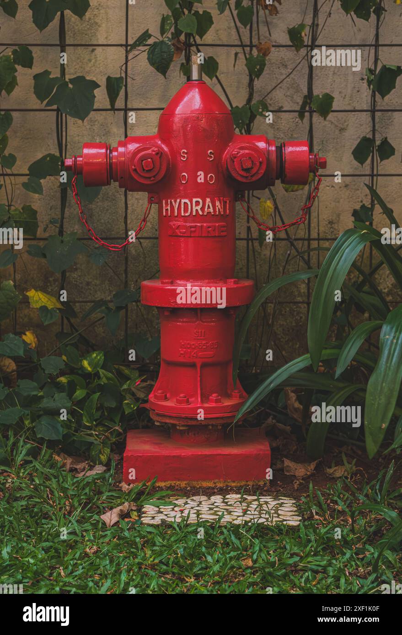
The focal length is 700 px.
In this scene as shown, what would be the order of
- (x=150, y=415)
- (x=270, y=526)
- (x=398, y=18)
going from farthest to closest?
1. (x=398, y=18)
2. (x=150, y=415)
3. (x=270, y=526)

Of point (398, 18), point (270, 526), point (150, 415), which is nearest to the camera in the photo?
point (270, 526)

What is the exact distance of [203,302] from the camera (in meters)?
2.52

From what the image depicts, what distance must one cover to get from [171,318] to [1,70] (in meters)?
1.25

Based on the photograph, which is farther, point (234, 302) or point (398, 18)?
point (398, 18)

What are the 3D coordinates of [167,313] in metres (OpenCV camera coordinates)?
(-0.12, -0.02, 2.59)

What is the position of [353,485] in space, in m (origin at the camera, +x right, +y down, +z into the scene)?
(0.54, 0.59, 2.49)

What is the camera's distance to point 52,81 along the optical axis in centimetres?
287

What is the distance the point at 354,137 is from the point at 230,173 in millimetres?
1055

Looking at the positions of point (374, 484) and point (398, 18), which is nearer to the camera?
point (374, 484)

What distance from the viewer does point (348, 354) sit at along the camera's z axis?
2182 millimetres

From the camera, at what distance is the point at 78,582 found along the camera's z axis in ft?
6.15

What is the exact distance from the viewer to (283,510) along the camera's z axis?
233 centimetres

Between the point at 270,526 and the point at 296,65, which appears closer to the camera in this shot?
the point at 270,526

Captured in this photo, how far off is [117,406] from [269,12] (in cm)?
183

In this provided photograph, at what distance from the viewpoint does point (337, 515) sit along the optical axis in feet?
7.46

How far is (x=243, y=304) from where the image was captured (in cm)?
261

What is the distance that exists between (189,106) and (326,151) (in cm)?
101

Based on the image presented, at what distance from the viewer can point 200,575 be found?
1939 mm

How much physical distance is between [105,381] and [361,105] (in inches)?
68.2

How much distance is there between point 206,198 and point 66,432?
107 cm

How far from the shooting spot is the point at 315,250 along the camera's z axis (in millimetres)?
2865

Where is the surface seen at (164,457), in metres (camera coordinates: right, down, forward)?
(-0.13, 0.51, 2.55)
